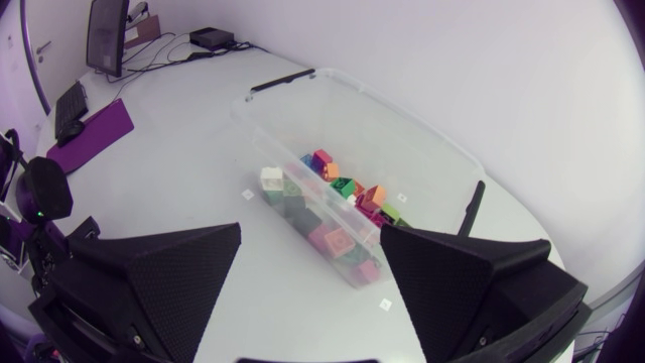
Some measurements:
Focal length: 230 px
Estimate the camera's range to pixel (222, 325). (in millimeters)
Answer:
234
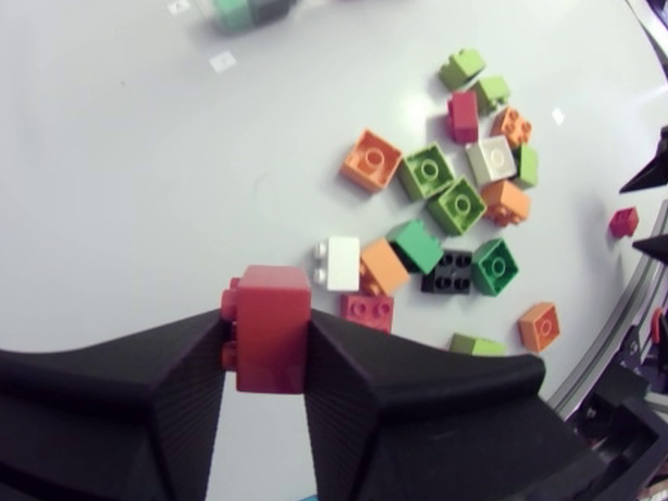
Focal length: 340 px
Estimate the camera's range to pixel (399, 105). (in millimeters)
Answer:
250
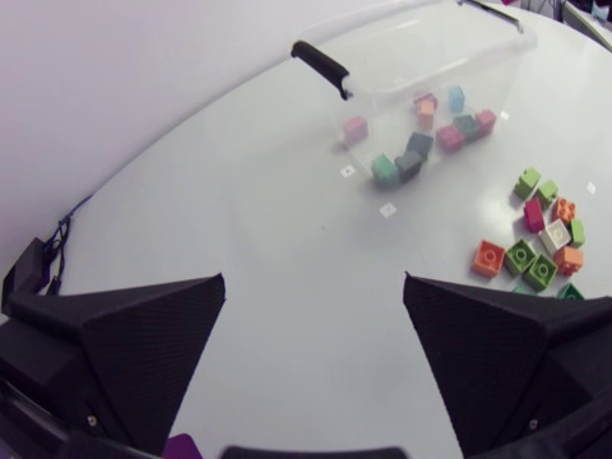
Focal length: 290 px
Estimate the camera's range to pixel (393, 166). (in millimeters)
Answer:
325
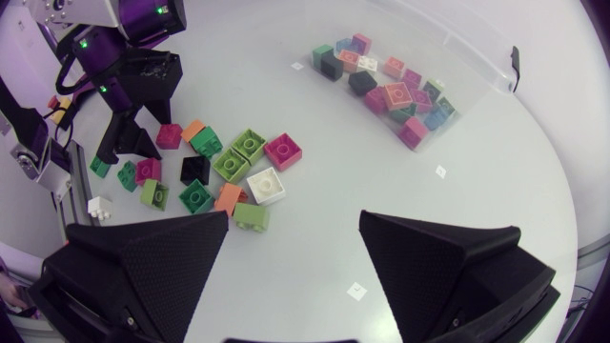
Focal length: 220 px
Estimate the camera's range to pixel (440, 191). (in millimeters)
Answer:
242
